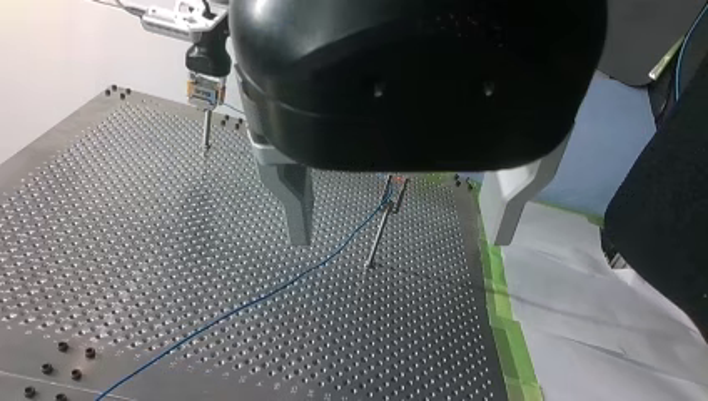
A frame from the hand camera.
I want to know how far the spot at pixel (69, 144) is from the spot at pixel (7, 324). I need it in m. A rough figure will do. 0.41 m
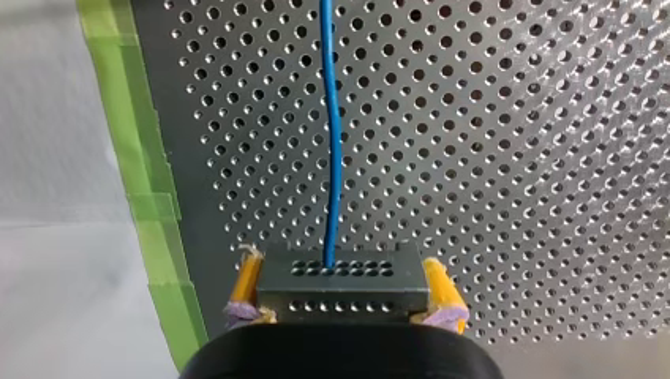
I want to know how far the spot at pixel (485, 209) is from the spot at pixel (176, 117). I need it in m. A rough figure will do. 0.26 m
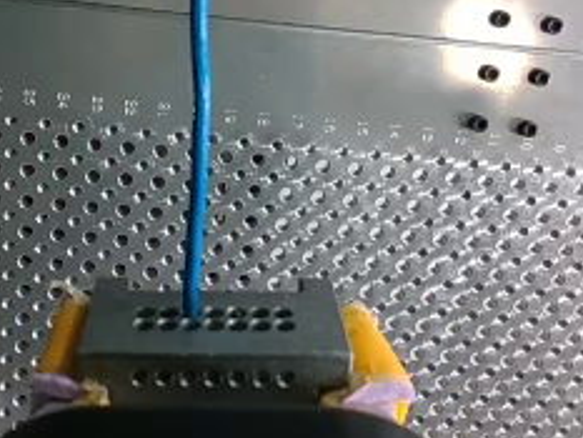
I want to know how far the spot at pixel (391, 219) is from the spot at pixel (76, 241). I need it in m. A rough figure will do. 0.20 m
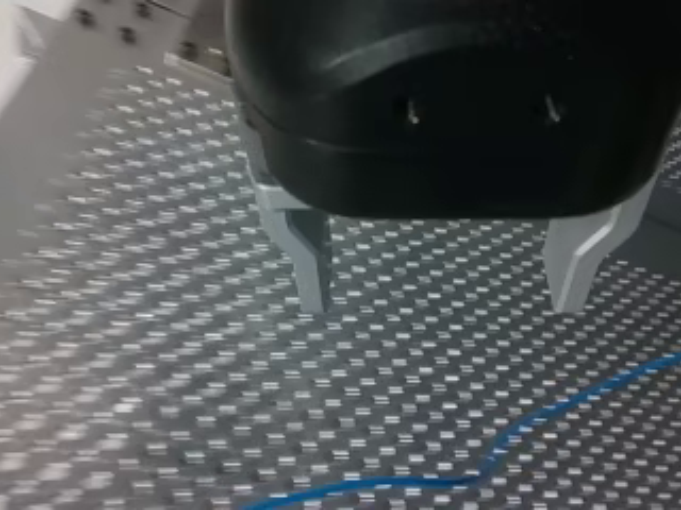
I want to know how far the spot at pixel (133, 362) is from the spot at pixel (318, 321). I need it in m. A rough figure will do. 0.11 m
